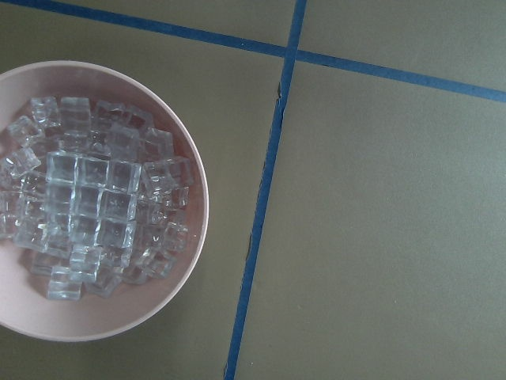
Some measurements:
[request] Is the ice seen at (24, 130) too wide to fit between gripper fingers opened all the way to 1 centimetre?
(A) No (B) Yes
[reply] B
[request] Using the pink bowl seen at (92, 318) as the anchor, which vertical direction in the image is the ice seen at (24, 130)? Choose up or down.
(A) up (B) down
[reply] A
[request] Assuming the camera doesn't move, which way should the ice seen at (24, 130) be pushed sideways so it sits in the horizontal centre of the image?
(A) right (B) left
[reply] A
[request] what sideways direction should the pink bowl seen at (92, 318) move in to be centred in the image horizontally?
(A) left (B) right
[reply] B
